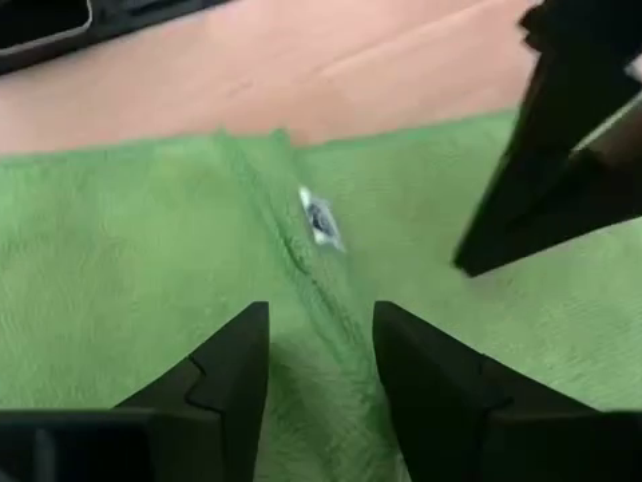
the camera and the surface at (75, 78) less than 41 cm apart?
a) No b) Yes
b) Yes
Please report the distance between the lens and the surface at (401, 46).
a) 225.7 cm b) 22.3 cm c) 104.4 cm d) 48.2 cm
b) 22.3 cm
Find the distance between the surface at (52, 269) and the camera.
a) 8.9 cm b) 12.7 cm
b) 12.7 cm
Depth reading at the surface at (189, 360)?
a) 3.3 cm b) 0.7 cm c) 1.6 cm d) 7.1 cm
d) 7.1 cm
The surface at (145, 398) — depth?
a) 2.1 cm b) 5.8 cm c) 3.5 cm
b) 5.8 cm
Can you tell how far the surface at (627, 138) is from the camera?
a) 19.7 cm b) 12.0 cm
b) 12.0 cm
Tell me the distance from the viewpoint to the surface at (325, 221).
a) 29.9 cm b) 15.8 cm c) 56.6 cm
b) 15.8 cm
